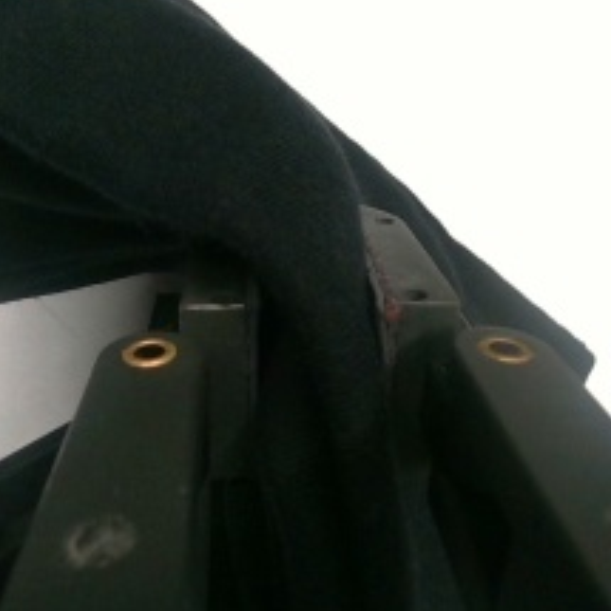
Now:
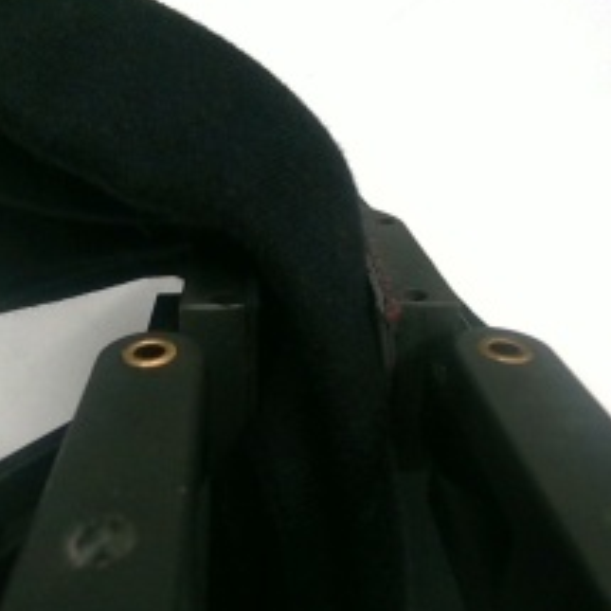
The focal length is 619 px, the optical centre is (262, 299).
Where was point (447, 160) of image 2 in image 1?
[384, 110]
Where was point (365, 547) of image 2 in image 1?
moved
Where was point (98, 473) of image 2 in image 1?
on the gripper
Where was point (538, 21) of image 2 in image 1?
out of view
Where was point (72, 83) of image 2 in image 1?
moved
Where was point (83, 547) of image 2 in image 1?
on the gripper
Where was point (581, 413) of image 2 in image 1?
on the gripper
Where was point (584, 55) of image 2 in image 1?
out of view
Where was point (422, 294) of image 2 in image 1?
on the gripper
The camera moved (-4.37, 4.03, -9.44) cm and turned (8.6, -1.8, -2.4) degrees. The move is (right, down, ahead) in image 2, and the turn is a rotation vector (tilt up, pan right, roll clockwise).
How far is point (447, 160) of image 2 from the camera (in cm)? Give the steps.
Same point in image 1: (384, 110)
Lens distortion: small
With the camera's turn undone = (384, 110) rotated by (-8.6, 1.8, 2.4) degrees = (406, 212)
Disparity in y = 212 − 160 = 52 px
Pixels from centre = 212 − 299 = -87 px
Depth = (focal length × move down − pixels from centre × move ahead) ÷ disparity = (619 × 4.03 − (-87) × (-9.44)) ÷ 52 = (2494.57 − 821.28) ÷ 52 = 1673.29 ÷ 52 = 32.2 cm
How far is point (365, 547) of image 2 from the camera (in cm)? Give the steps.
Same point in image 1: it moved, so can't triangulate
Estimated depth ≈ 8.3 cm
